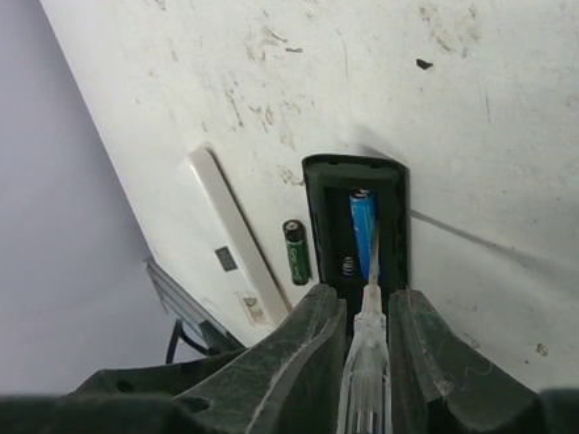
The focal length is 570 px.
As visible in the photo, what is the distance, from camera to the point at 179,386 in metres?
0.23

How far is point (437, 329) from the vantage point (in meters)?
0.10

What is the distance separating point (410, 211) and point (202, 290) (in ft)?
1.39

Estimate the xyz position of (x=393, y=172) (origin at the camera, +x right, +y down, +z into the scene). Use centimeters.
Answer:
(3.8, -1.6, 20.6)

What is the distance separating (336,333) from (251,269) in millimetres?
276

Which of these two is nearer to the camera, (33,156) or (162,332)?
(33,156)

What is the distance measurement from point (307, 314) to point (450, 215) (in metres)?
0.10

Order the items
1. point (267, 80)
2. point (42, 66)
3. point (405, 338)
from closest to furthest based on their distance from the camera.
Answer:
point (405, 338)
point (267, 80)
point (42, 66)

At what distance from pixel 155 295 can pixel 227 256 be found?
465mm

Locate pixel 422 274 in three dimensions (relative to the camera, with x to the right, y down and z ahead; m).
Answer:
(0.055, 0.024, 0.229)

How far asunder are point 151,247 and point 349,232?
56.1 cm

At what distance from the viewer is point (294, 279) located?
13.14 inches

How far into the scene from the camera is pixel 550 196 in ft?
0.50

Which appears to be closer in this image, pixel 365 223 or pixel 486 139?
pixel 486 139

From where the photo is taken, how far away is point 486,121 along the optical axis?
16.2 cm

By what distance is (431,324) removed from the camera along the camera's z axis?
10.7 cm

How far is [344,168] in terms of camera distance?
0.705 ft

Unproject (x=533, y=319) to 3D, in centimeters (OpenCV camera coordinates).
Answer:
(8.2, 3.4, 18.1)

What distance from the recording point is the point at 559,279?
0.534ft

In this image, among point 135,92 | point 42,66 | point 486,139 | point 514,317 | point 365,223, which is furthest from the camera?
point 42,66

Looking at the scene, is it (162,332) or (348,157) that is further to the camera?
(162,332)

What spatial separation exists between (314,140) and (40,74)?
54.1 centimetres

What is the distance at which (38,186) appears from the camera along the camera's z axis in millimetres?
727
